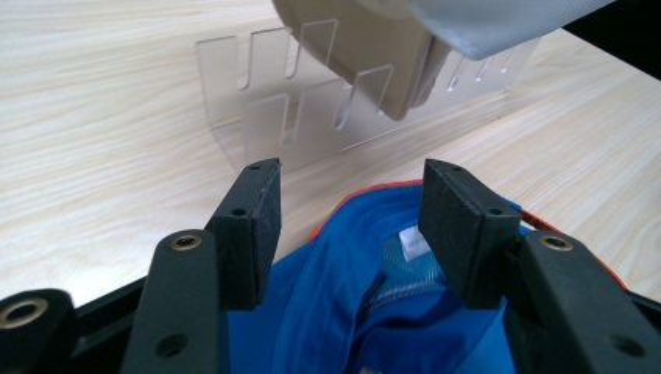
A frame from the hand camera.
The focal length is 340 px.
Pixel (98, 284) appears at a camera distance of 167 millimeters.
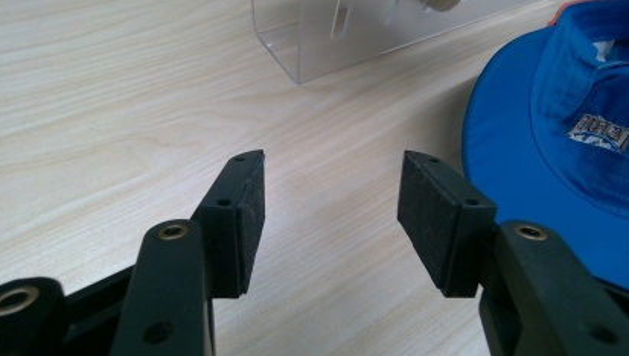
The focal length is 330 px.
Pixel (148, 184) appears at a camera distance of 170 millimeters.
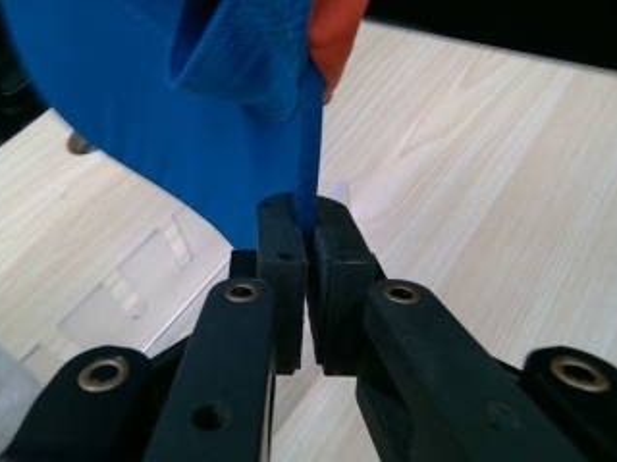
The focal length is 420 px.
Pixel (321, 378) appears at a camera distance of 226 millimeters.
